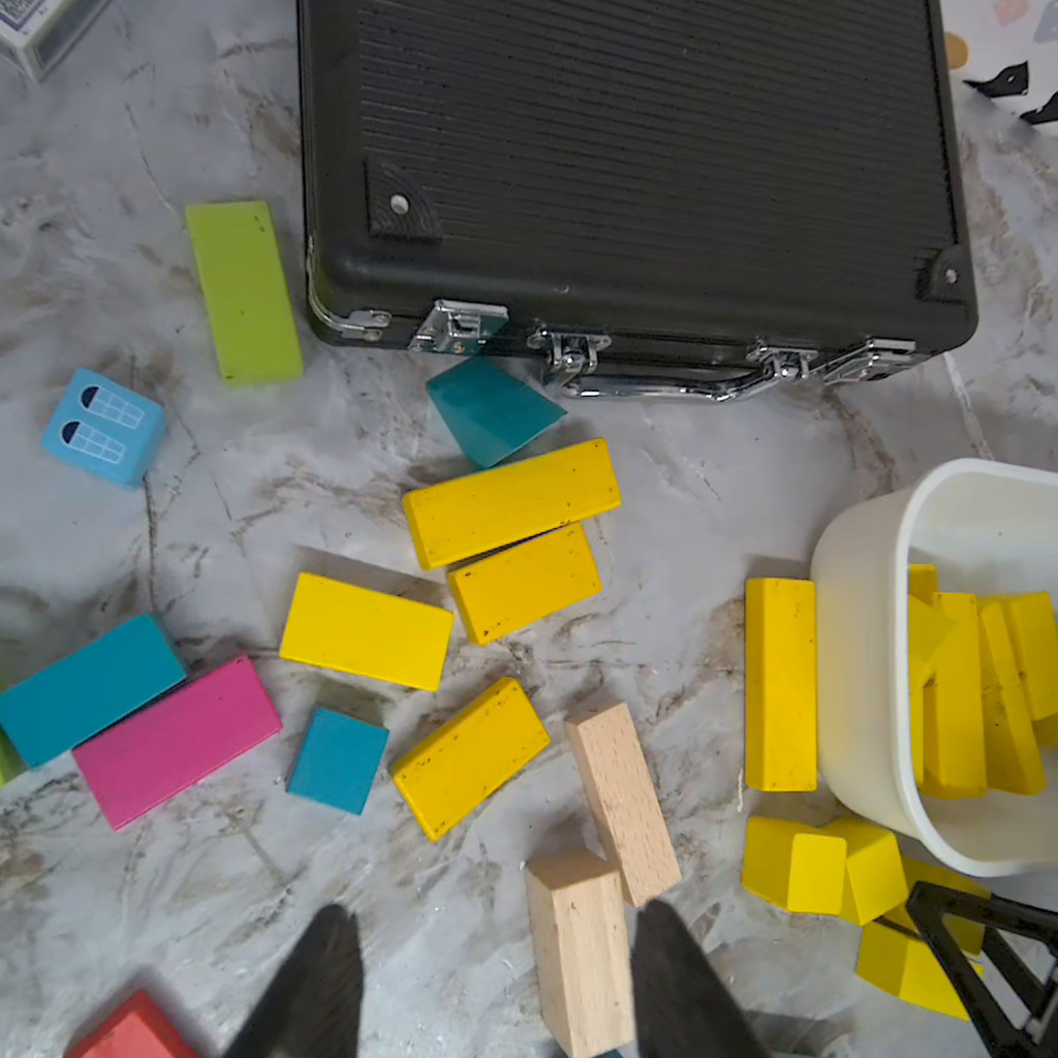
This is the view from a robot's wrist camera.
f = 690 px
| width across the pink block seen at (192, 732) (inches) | 1.1 |
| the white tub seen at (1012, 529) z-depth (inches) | 15.2 |
